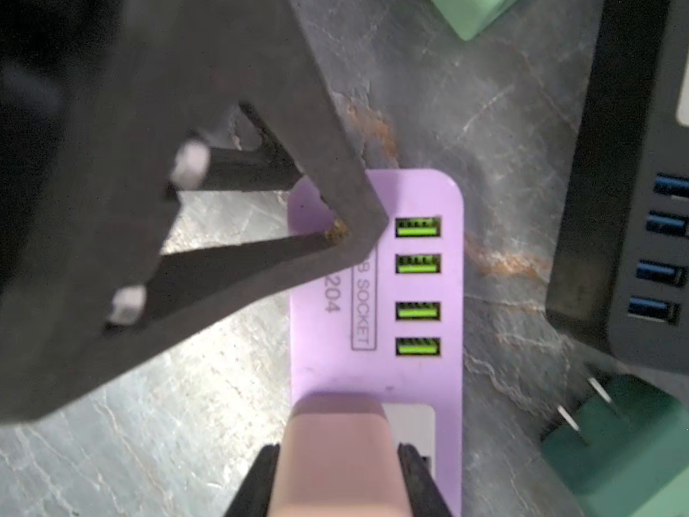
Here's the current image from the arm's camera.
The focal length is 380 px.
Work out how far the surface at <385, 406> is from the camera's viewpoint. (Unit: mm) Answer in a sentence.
The image puts the surface at <385, 406> at a depth of 109 millimeters.
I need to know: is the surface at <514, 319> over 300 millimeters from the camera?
Nope.
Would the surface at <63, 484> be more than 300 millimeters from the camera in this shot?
Nope.
